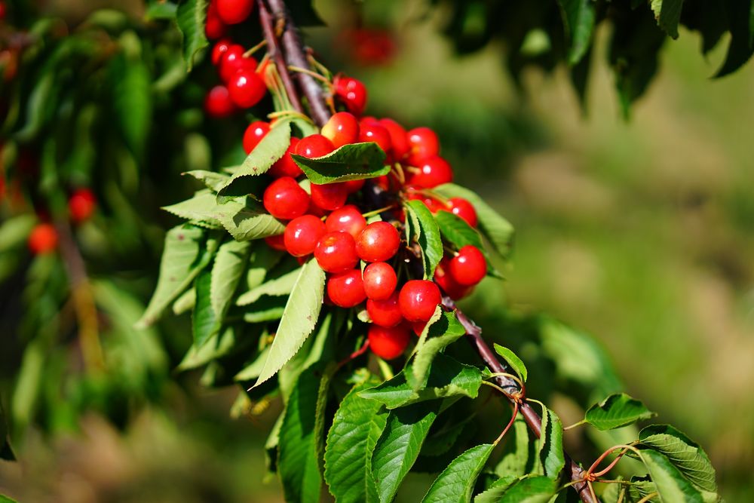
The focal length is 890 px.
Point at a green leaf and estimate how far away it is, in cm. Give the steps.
Position in the image: (296, 319)
Edges: (257, 385), (319, 266)
Size in the image = √((319 - 257)² + (385 - 266)²) = 134 px
True size ≈ 5.7 cm
Depth = focal length · true size / size in the image = 890 · 5.7 / 134 = 37.9 cm
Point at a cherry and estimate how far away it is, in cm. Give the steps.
Position in the image: (286, 199)
Edges: (265, 191), (308, 207)
Size in the image = √((308 - 265)² + (207 - 191)²) = 46 px
True size ≈ 2.0 cm
Depth = focal length · true size / size in the image = 890 · 2.0 / 46 = 38.7 cm
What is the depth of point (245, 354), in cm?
45.3
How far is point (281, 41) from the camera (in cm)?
44.2
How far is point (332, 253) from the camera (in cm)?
37.2
